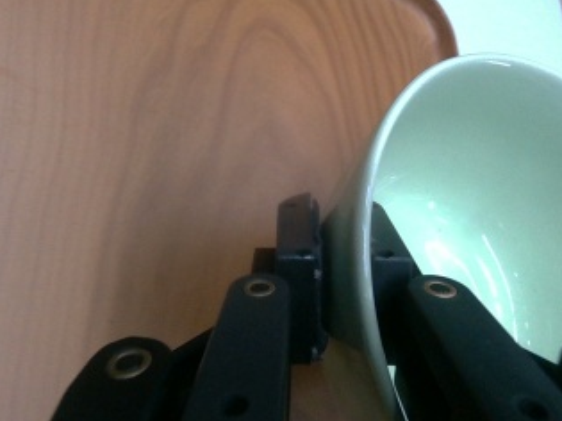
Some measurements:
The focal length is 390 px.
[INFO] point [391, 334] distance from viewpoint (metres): 0.075
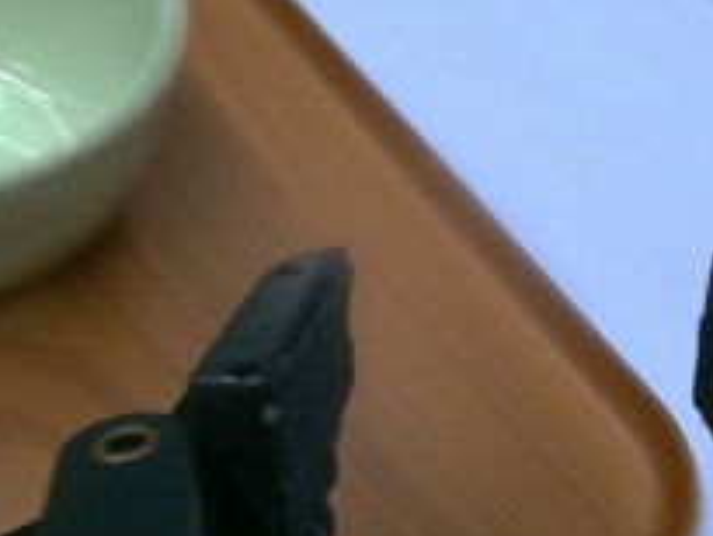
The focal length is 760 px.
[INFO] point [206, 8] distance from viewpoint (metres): 0.279
